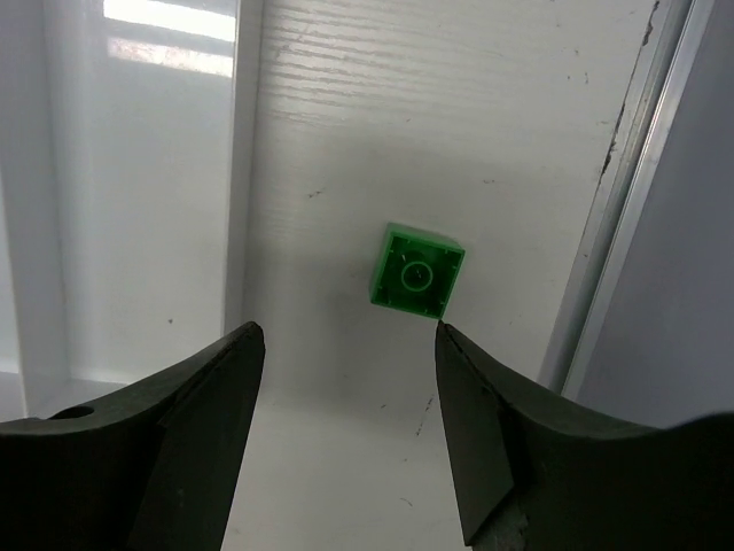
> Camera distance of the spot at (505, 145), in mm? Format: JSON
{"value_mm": 192}
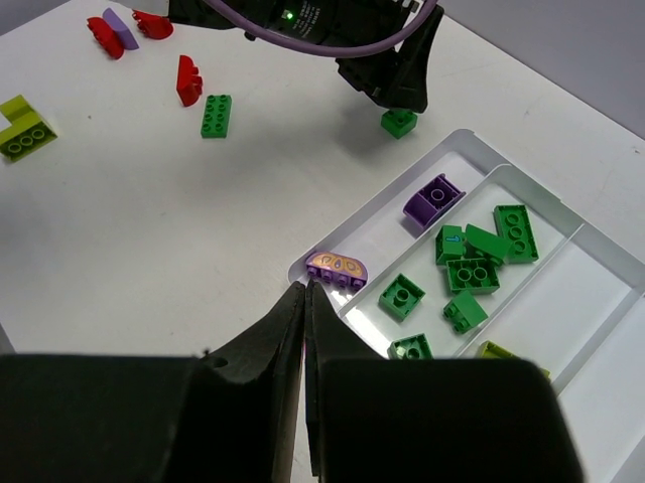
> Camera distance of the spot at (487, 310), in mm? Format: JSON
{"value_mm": 397}
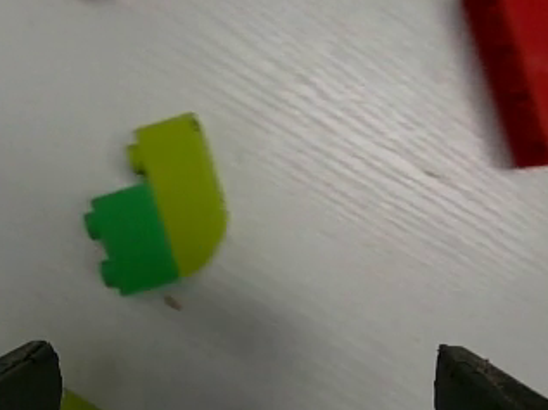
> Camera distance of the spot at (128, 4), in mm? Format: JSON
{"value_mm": 238}
